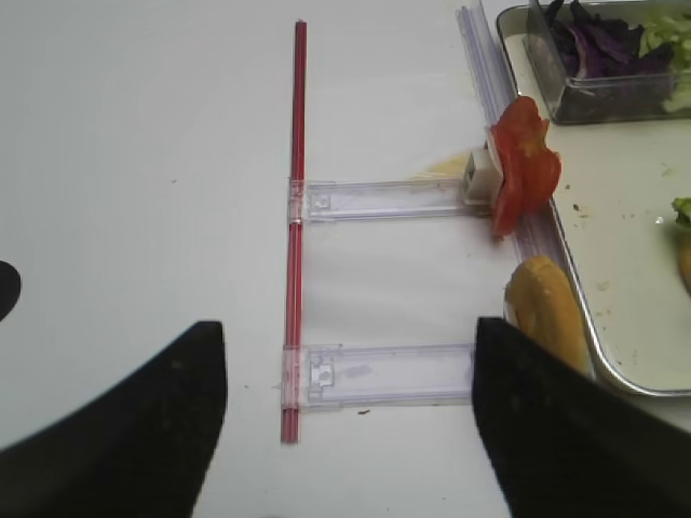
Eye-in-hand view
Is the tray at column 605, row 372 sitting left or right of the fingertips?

right

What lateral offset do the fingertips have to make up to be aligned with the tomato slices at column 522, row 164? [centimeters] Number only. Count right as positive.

+12.1

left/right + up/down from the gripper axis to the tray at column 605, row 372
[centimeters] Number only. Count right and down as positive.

+15.3, +12.1

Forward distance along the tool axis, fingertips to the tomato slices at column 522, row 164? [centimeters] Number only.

25.1

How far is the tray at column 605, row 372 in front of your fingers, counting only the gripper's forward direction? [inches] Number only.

6.3

